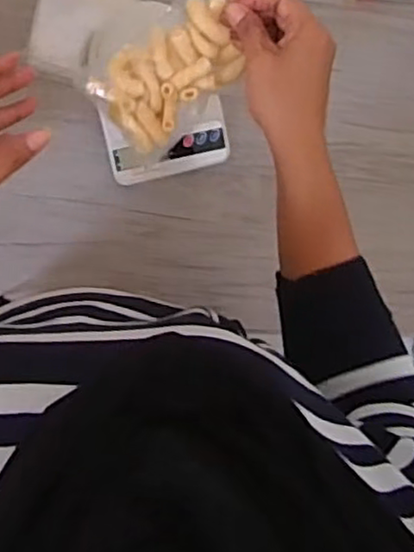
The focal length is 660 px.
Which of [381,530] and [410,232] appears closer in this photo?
[381,530]

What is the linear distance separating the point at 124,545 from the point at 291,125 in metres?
0.316

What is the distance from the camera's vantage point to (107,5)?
685 mm

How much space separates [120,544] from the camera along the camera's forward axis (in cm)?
25.0

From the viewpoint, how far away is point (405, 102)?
29.91 inches

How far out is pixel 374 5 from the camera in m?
0.745

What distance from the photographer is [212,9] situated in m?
0.497

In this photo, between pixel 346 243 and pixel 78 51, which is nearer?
pixel 346 243

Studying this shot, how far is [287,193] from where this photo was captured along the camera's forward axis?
0.486 metres

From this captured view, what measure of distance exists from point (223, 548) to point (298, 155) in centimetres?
29.4

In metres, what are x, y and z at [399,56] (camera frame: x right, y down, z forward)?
(0.220, -0.251, 0.751)

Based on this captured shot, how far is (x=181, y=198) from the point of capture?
28.66 inches

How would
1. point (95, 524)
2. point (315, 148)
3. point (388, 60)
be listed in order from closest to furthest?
point (95, 524) → point (315, 148) → point (388, 60)

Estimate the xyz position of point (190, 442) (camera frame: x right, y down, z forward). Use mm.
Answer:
(-7, 69, 285)

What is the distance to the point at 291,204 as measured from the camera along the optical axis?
1.597 ft

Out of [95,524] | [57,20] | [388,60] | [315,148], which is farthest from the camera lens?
[388,60]

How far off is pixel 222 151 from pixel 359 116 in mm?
170

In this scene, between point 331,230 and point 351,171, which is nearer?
point 331,230

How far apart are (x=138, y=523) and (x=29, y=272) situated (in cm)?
48.7

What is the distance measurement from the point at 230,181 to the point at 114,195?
0.132 m

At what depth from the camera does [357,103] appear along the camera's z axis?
2.497 feet

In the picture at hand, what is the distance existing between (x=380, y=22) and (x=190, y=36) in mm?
348

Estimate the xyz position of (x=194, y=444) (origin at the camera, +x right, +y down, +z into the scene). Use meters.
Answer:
(-0.006, 0.070, 0.285)
